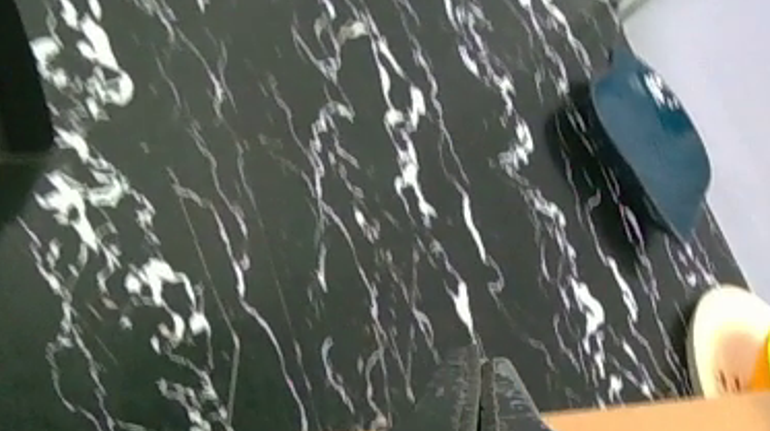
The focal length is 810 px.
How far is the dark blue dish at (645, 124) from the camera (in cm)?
74.0
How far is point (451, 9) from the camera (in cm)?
66.0
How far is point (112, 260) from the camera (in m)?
0.367
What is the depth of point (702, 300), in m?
0.684
